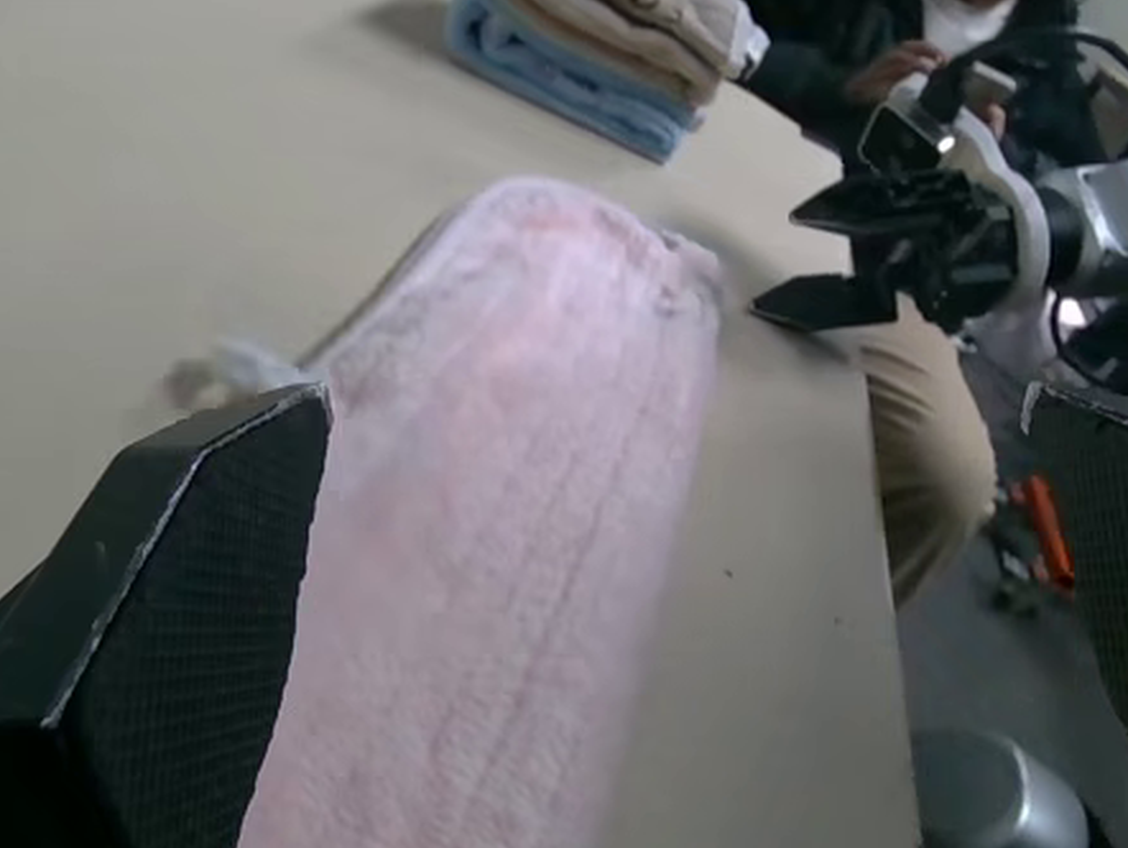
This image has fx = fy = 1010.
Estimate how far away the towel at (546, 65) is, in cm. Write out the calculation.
Actual span ≈ 15.1 cm
Endpoints: (451, 6), (674, 145)
Span in the image = √((674 − 451)² + (145 − 6)²) = 263 px
Depth = focal length × actual span / span in the image = 1010 × 15.1 / 263 = 58.0 cm
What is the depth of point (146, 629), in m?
0.065
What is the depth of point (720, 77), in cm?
58.5
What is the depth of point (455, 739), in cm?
20.4
